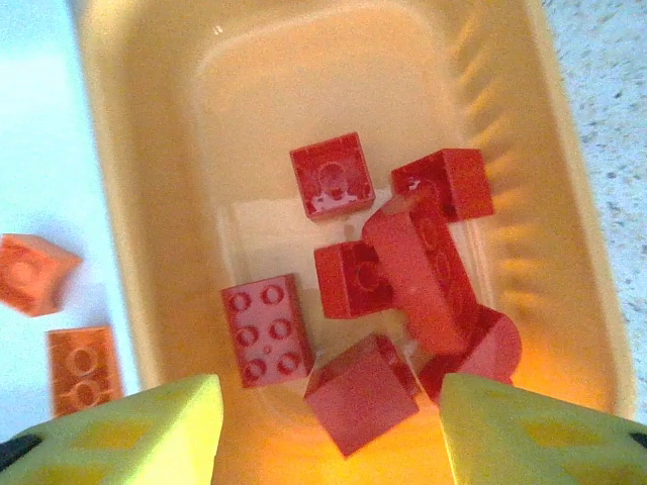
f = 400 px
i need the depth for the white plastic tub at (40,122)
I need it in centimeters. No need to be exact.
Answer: 21 cm
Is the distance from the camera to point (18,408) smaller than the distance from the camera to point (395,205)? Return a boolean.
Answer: false
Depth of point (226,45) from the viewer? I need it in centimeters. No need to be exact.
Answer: 20 cm
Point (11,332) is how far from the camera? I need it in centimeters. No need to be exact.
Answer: 21 cm
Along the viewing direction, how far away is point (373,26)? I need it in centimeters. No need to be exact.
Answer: 20 cm
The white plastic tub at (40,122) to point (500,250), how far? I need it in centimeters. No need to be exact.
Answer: 25 cm
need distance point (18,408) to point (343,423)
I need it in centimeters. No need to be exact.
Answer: 18 cm
